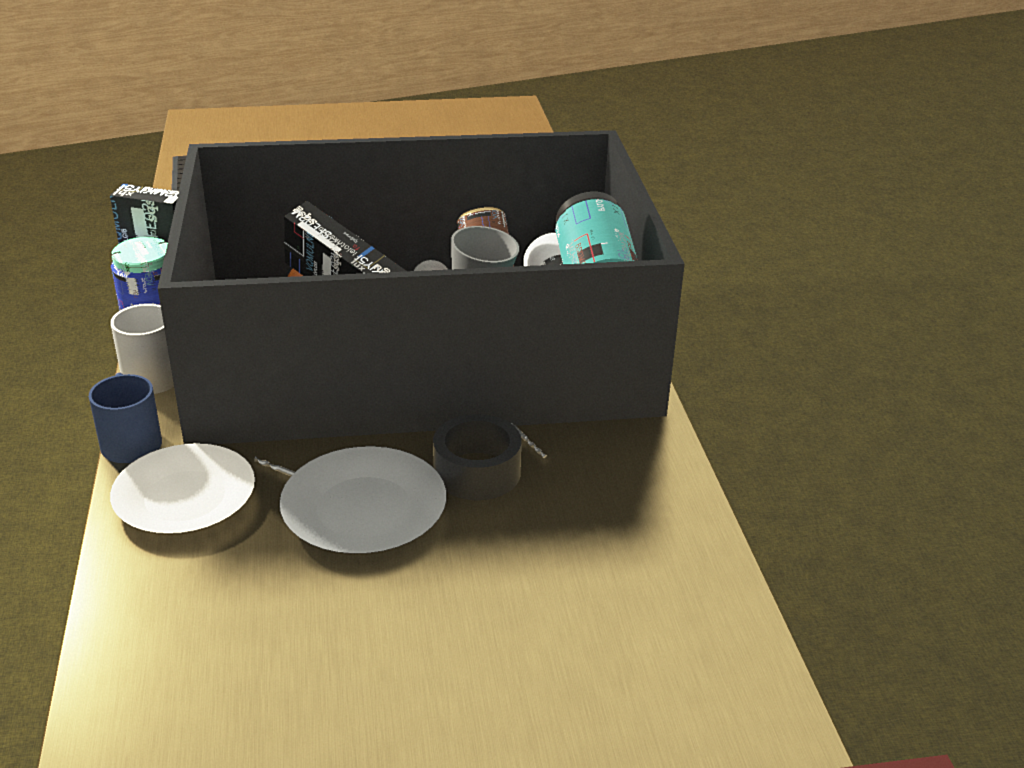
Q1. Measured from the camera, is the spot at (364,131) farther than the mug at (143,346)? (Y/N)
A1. Y

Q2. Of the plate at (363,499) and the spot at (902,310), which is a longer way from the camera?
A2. the spot at (902,310)

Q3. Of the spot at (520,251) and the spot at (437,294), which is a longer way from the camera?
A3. the spot at (520,251)

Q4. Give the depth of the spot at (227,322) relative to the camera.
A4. 137 centimeters

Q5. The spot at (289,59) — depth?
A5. 451 centimeters

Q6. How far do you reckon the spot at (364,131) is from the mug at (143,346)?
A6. 89 centimeters

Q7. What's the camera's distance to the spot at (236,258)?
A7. 175 centimeters

